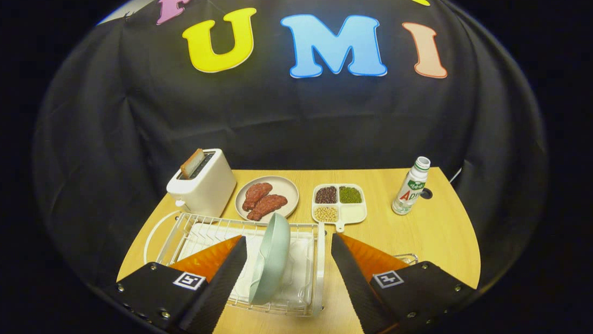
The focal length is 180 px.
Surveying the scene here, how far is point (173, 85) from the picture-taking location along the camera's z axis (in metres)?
0.517

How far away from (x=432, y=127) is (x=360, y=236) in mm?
605

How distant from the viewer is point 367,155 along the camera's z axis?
2.313ft

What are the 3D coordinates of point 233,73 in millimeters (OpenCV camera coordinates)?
(-224, -382, 519)

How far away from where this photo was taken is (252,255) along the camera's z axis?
14.30 inches

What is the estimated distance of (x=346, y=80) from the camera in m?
0.525

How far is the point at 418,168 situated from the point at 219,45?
75.6 cm

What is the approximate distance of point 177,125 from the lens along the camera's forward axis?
641 millimetres

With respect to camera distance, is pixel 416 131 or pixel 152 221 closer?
pixel 152 221

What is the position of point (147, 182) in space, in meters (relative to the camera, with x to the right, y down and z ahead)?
(-0.823, 0.097, 0.715)

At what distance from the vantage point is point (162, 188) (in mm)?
858

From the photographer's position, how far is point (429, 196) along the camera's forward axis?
18.28 inches

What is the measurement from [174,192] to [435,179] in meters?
0.868

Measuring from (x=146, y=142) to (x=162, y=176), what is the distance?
25.7 cm

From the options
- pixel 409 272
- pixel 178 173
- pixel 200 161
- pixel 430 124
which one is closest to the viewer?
pixel 409 272

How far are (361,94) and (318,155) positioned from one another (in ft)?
1.075

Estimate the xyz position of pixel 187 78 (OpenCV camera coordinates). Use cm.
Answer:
(-42.5, -39.9, 51.0)

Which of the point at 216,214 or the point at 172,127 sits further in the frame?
the point at 172,127

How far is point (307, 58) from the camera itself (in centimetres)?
48.1

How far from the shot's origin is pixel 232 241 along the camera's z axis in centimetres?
13.3

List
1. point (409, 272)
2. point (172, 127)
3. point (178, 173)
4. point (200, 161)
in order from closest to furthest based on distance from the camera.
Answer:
point (409, 272), point (178, 173), point (200, 161), point (172, 127)

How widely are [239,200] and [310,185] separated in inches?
9.40
